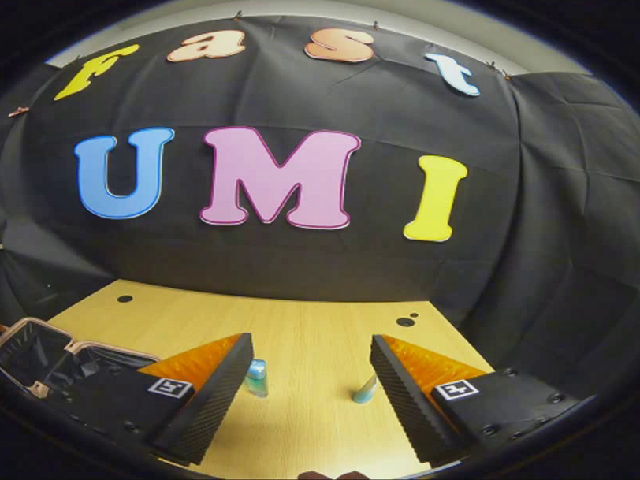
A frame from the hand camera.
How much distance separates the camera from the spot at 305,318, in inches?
Close to 25.2 in.
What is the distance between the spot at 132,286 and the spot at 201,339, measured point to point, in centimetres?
I'd say 44.9 cm.
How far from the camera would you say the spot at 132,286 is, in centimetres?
Depth: 64.9 cm.
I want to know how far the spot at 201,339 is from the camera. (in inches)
It's 18.8 in away.
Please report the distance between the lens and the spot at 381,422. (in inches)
Its depth is about 11.1 in.
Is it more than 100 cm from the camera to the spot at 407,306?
No.
